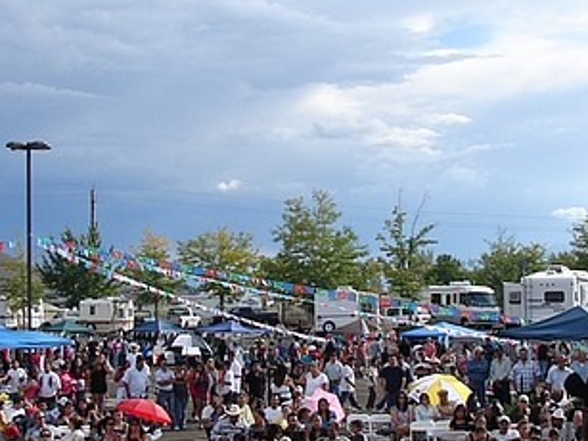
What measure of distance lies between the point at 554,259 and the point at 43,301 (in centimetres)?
3583

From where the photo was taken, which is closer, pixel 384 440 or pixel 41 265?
pixel 384 440

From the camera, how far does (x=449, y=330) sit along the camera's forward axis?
1204 inches

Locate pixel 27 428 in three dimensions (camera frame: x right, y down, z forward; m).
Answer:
(-4.36, 3.41, 18.52)

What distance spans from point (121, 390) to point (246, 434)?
739 centimetres

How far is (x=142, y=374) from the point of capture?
21.7 metres

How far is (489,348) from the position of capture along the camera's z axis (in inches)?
1198

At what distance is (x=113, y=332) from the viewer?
51.9 m

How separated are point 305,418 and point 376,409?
9.26 metres

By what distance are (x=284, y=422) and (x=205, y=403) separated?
26.0 ft

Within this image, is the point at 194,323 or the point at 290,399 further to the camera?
the point at 194,323

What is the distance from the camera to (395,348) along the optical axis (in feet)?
112

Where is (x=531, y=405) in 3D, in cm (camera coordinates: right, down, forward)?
(399, 311, 1915)

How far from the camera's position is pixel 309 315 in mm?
57500

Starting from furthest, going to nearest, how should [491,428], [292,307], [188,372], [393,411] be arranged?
[292,307]
[188,372]
[393,411]
[491,428]

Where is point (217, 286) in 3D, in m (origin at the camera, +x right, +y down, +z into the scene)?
(-4.00, 3.45, 59.24)

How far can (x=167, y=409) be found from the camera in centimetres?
2424

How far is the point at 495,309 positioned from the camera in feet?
164

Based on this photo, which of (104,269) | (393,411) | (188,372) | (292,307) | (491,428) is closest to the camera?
(491,428)

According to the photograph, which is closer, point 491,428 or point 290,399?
point 491,428

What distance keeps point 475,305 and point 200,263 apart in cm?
1994

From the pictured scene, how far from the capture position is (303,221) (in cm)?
5799

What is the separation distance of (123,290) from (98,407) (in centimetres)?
4835
